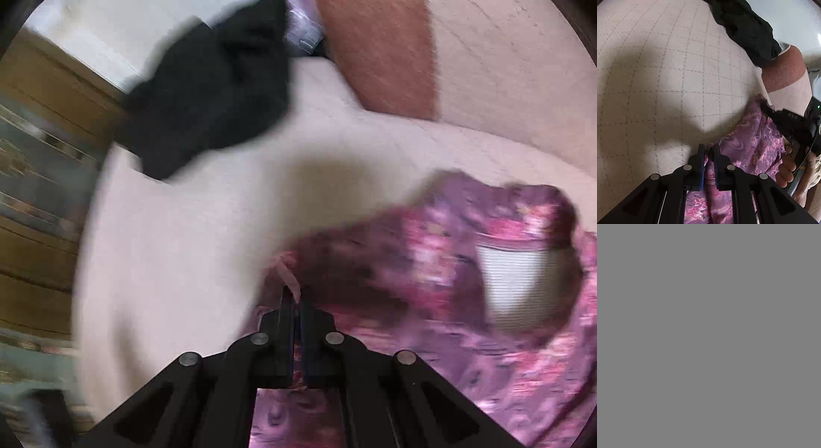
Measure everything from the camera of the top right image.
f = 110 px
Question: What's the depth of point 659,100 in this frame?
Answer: Roughly 0.121 m.

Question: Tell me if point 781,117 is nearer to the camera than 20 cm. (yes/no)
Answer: yes

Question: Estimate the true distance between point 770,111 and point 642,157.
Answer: ~0.223 m

